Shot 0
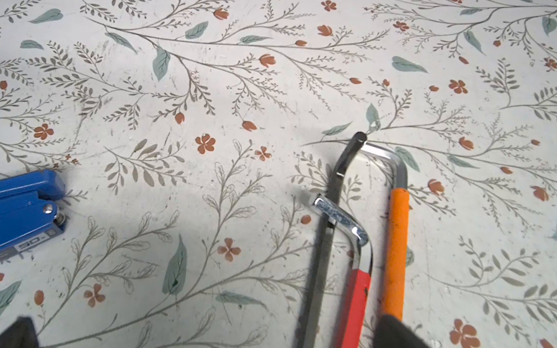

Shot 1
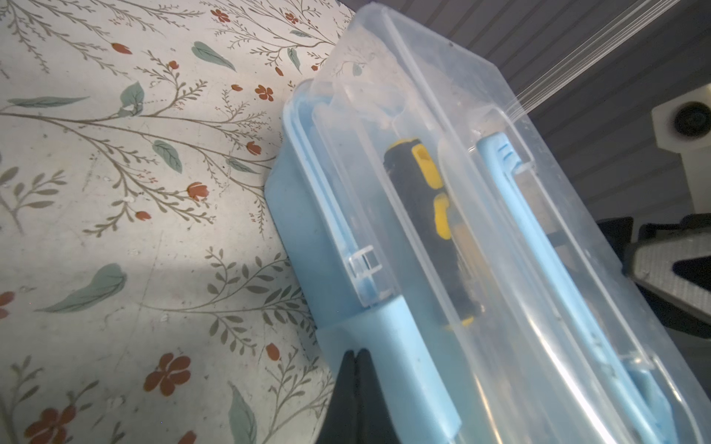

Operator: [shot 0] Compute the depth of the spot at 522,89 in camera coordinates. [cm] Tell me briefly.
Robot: Somewhere near 35.8 centimetres.
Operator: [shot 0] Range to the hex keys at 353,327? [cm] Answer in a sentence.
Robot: It's 21.6 centimetres away.
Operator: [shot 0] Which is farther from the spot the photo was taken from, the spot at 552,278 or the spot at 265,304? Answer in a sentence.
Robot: My answer is the spot at 552,278.
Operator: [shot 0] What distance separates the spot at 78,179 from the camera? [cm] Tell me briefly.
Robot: 22.4 centimetres, roughly.
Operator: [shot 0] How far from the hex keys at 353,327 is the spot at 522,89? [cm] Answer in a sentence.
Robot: I'd say 27.4 centimetres.
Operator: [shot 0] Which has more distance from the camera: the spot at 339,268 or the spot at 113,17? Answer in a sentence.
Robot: The spot at 113,17 is farther.
